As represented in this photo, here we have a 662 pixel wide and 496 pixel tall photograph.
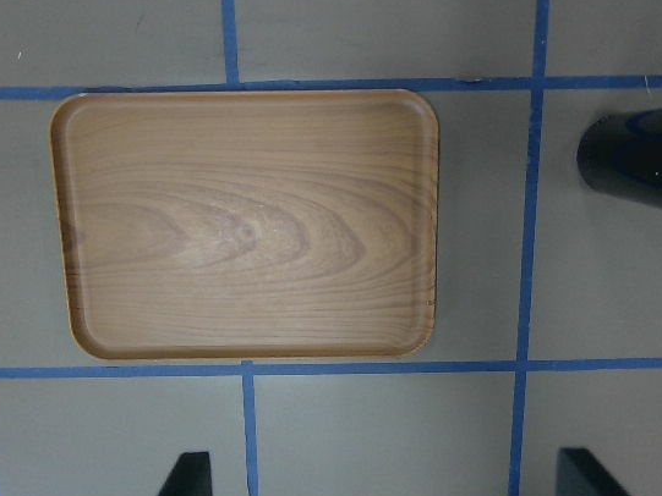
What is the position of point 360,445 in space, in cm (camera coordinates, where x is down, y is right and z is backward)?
(18.1, 2.7, -51.5)

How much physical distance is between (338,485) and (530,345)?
218 mm

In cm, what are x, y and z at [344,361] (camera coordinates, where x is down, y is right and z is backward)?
(10.0, 1.2, -49.8)

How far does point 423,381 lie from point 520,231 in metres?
0.156

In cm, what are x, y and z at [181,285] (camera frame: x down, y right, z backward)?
(3.2, -12.7, -48.6)

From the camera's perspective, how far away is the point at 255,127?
460 mm

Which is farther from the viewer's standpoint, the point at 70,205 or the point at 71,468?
the point at 71,468

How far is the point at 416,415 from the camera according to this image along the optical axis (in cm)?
50.9

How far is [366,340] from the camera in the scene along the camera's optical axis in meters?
0.493

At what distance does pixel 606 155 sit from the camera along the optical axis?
0.417 m

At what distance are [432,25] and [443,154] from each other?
0.329 feet

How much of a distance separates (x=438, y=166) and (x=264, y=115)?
147mm

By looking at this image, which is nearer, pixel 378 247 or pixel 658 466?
pixel 378 247

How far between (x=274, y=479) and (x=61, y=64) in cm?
40.1

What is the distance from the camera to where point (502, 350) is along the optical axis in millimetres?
496

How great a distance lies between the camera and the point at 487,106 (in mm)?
457

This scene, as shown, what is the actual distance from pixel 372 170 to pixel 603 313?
0.237 metres

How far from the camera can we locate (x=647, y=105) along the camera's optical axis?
1.498 feet

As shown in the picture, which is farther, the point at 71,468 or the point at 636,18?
the point at 71,468

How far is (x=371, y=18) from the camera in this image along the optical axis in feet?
1.460

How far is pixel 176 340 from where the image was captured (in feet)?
1.625
